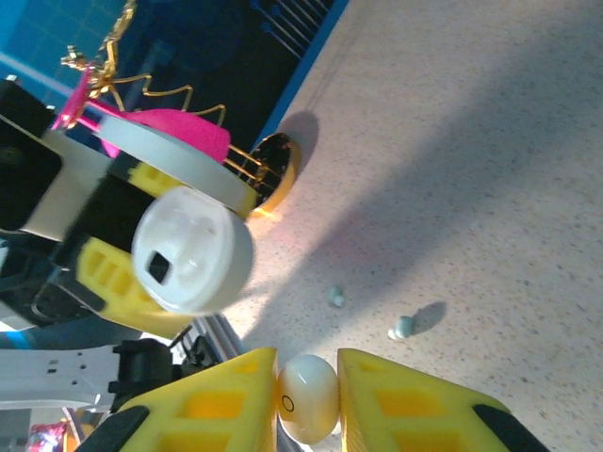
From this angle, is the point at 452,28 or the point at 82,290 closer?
the point at 82,290

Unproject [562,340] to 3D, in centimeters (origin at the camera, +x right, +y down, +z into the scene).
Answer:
(18.8, 8.0, 26.5)

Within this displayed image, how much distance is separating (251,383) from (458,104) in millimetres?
424

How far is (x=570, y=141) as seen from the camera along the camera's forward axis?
31.2 centimetres

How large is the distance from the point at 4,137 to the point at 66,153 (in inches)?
1.30

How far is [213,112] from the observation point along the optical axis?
0.620m

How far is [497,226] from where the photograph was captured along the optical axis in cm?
33.0

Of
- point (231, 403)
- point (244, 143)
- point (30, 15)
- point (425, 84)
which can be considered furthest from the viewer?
point (244, 143)

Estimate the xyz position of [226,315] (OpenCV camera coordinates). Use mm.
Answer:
(-122, 138, 590)

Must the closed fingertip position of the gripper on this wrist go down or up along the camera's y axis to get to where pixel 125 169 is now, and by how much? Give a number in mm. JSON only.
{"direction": "up", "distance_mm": 64}

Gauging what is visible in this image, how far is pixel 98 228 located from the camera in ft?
0.609

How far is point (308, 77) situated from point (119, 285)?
0.630m

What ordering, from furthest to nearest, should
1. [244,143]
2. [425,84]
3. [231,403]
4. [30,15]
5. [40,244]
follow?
[244,143] > [30,15] > [425,84] > [40,244] > [231,403]

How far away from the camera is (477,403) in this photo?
63 millimetres

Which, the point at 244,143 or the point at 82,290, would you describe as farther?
the point at 244,143

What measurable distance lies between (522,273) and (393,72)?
340 mm

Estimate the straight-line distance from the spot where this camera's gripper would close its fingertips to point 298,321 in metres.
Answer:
0.385

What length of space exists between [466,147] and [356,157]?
0.512 ft

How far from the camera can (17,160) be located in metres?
0.153

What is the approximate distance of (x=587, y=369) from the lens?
249 mm

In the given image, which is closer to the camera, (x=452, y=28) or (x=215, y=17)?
(x=452, y=28)

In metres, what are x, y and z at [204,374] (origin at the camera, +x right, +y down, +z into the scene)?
(-0.020, 0.030, 0.075)

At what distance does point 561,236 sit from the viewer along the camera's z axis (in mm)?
290

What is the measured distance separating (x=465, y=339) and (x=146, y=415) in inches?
12.13

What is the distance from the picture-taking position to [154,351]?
46.7 cm

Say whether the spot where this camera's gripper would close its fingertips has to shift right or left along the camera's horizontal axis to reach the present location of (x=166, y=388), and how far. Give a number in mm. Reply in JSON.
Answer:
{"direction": "left", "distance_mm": 27}

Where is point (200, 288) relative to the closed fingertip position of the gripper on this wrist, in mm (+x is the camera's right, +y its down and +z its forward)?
(-33, -16, 21)
